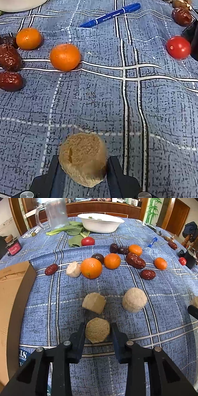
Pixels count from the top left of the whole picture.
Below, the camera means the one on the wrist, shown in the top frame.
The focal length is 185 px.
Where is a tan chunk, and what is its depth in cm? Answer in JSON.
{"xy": [83, 159], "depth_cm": 9.8}
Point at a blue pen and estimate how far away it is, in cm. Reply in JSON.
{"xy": [110, 15], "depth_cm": 26.4}
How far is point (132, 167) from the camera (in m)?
0.134
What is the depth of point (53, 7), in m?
0.300
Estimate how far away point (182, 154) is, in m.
0.136
